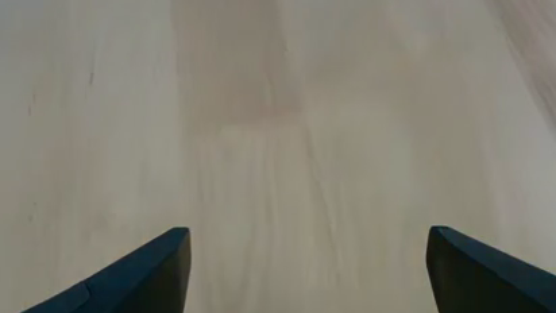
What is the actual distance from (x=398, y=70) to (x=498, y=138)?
47 millimetres

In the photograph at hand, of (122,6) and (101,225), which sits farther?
(122,6)

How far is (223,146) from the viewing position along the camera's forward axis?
16.8cm

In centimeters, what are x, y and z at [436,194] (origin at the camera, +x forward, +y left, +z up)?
(16.1, -5.8, -1.4)

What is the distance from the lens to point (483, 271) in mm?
81

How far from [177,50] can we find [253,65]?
0.110 feet

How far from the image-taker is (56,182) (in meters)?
0.160

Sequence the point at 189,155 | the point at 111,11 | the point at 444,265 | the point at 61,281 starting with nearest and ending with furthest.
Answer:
the point at 444,265 < the point at 61,281 < the point at 189,155 < the point at 111,11

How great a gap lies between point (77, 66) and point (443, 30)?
15.9 cm

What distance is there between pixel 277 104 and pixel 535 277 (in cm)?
11.7

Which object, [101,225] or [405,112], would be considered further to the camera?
[405,112]

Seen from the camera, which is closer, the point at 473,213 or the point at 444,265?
the point at 444,265

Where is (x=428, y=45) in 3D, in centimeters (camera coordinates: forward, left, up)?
(19.1, -6.5, 4.8)

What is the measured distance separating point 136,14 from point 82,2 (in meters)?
0.027

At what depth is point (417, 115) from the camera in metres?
0.175

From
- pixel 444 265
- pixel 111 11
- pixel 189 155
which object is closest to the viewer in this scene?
pixel 444 265

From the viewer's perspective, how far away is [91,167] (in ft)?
0.533

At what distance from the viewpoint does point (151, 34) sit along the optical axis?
0.629 ft

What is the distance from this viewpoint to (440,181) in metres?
0.163

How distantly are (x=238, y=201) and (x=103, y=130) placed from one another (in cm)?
6.2

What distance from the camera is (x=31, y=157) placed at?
0.164 meters

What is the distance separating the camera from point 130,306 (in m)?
0.071

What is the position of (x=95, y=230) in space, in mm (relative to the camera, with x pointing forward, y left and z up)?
(152, 65, -26)
